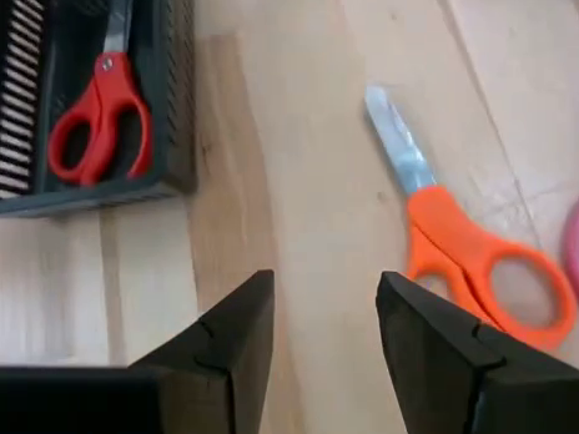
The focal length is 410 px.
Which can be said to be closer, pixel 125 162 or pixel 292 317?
pixel 292 317

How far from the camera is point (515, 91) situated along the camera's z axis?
0.525 feet

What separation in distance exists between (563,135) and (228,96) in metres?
0.14

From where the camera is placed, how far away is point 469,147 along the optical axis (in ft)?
0.52

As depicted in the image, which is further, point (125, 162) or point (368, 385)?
point (125, 162)

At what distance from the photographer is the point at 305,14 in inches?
7.52

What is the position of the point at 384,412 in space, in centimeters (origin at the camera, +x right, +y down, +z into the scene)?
(3.4, 7.0, 14.4)

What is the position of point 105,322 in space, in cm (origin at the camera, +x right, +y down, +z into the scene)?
(-8.1, 4.6, 17.8)

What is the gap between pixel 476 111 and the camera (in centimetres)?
16.2

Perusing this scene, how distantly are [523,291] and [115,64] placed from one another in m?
0.20

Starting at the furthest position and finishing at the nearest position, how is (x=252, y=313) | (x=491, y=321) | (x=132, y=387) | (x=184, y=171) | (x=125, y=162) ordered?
(x=125, y=162)
(x=184, y=171)
(x=491, y=321)
(x=252, y=313)
(x=132, y=387)

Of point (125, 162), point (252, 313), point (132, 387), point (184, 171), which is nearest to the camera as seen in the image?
point (132, 387)

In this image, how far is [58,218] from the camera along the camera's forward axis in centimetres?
19.7

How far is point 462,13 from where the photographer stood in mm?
173

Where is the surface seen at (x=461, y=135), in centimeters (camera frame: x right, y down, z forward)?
(6.8, -3.2, 16.1)

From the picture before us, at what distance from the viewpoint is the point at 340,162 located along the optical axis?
0.17 metres

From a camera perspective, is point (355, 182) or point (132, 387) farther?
point (355, 182)

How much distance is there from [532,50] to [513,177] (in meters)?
0.05

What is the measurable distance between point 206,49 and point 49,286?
0.447 ft

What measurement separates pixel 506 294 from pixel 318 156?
0.09 meters

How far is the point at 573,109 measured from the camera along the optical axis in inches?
6.03

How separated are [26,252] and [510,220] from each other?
21.6cm

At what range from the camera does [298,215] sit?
0.17 meters
